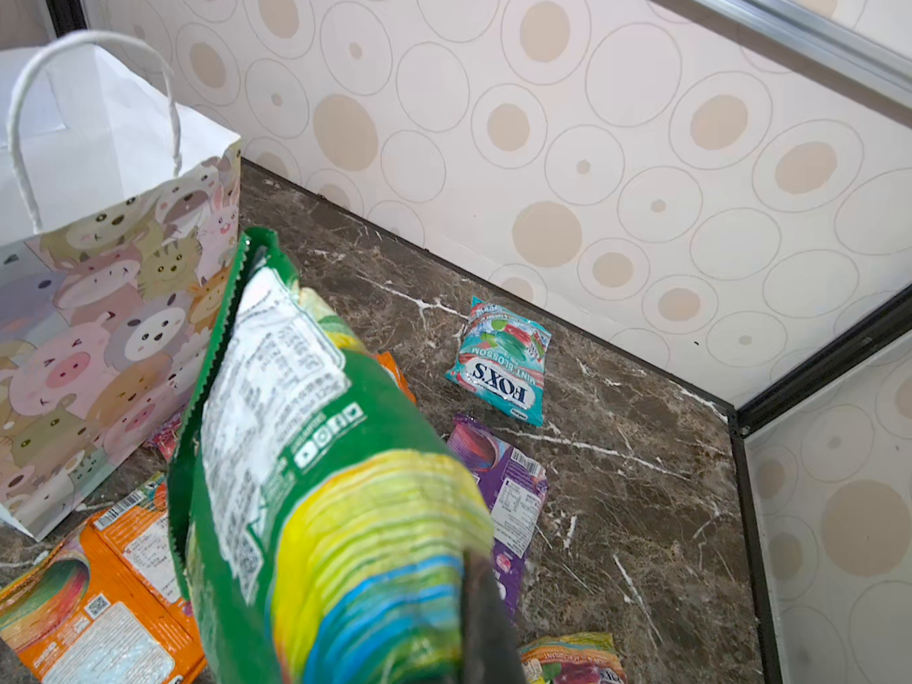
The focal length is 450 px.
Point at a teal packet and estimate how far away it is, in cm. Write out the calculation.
Position in the image: (500, 367)
Edge pixels: (460, 346), (544, 374)
Size in the image = √((544 - 460)² + (374 - 346)²) = 89 px
True size ≈ 11.7 cm
Depth = focal length · true size / size in the image = 450 · 11.7 / 89 = 59.2 cm
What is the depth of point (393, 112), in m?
0.634
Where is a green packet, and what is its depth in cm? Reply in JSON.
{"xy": [326, 506], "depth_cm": 8.3}
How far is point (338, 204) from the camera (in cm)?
75.2
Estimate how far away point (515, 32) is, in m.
0.527
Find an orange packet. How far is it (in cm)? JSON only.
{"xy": [94, 618], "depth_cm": 31.7}
